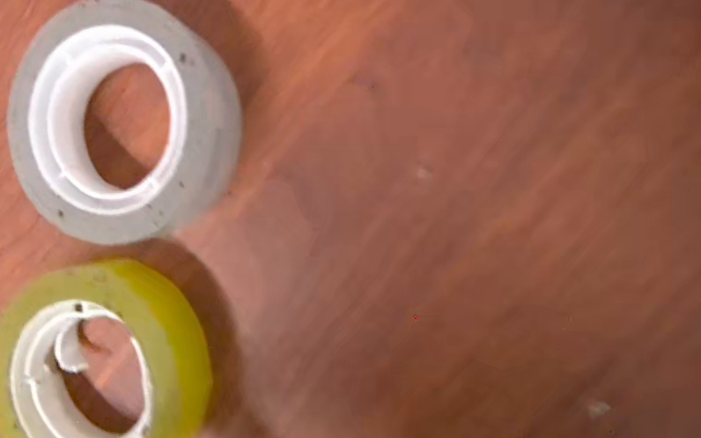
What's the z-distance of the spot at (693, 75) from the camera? Roughly 0.118 metres.
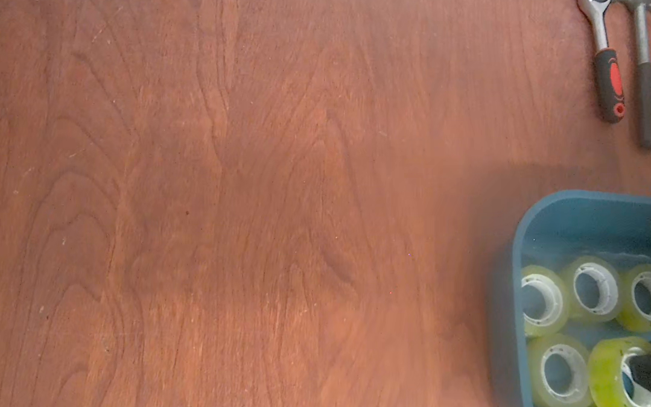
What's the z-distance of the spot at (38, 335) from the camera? Roughly 0.276 metres.
